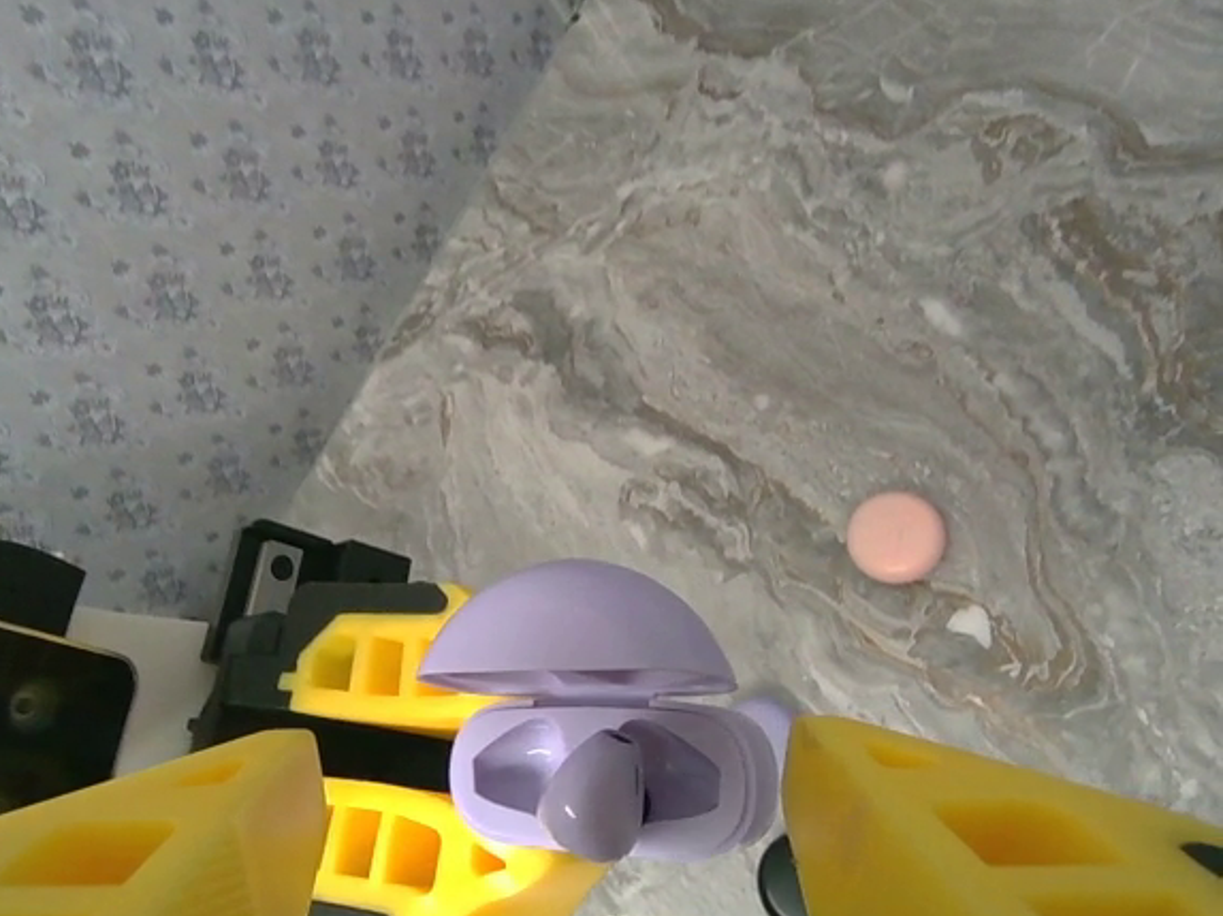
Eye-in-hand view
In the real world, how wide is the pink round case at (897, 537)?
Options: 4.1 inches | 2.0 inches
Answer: 2.0 inches
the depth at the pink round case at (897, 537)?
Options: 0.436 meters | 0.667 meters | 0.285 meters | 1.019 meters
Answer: 0.436 meters
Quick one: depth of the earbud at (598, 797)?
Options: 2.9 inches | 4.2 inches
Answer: 4.2 inches
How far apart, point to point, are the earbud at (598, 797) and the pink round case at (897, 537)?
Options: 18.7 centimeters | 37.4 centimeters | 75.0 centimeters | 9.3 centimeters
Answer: 37.4 centimeters
